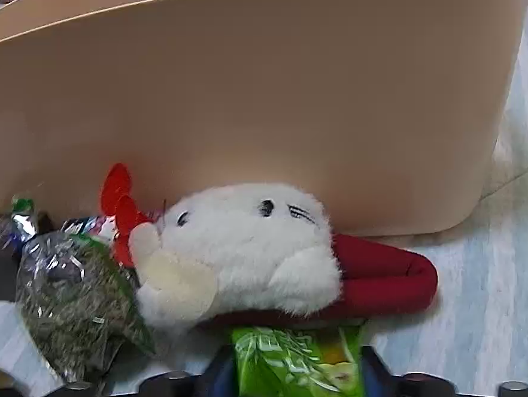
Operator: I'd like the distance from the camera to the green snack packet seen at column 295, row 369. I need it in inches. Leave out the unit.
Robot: 5.6
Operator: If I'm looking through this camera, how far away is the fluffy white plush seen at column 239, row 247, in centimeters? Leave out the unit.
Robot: 14.4
